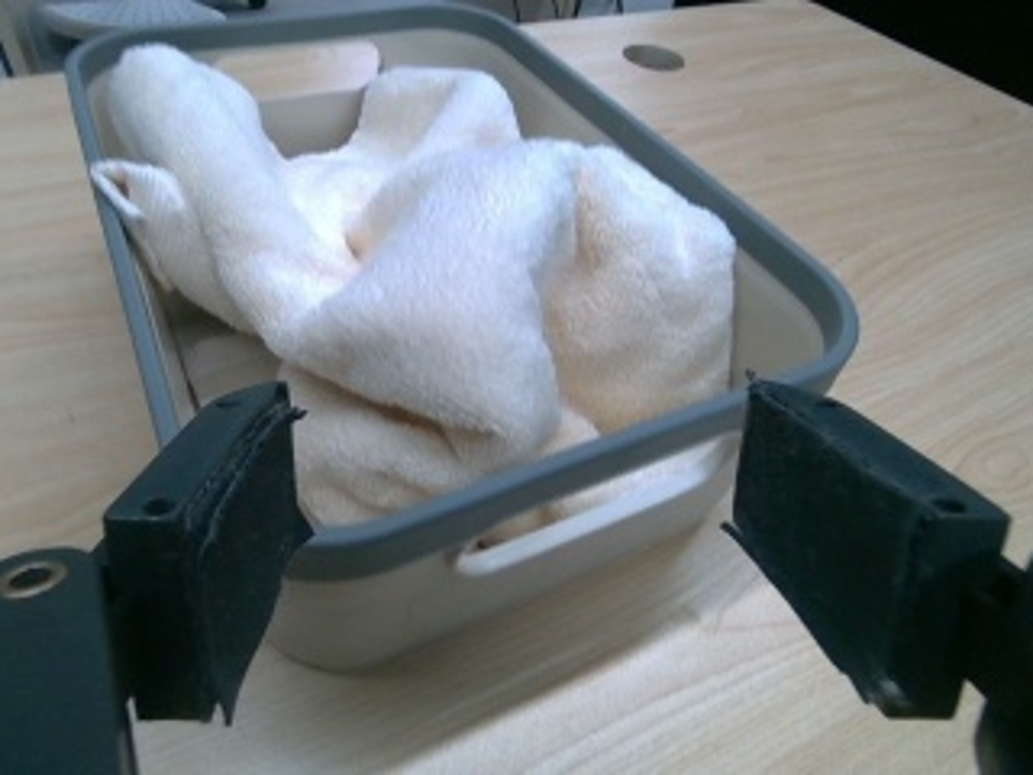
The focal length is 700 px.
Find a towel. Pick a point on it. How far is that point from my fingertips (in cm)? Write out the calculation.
Where the fingertips would meet: at (509, 427), depth ≈ 11.2 cm
Towel: at (476, 282), depth ≈ 17.7 cm
Forward = object depth - fingertip depth = 17.7 - 11.2 = 6.5 cm
Right of the fingertips ≈ -0.2 cm
Down from the fingertips ≈ -3.3 cm
Straight-line distance = √(forward² + right² + down²) = √(6.5² + (-0.2)² + (-3.3)²) = 7.3 cm
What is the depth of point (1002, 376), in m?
0.319
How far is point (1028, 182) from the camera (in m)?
0.451
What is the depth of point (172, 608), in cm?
6.8
